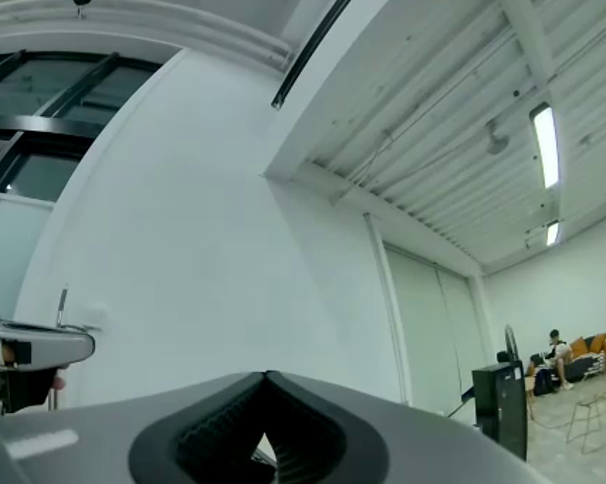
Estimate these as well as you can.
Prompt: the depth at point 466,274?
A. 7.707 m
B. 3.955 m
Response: B

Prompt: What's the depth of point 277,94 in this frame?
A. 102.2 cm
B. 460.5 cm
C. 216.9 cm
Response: C

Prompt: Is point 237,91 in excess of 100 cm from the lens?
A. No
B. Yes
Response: B

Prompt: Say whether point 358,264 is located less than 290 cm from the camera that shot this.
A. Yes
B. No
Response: A

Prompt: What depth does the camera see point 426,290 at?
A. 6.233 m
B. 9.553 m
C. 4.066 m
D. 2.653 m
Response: D

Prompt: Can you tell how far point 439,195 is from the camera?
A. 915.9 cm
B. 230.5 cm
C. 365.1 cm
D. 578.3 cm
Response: B

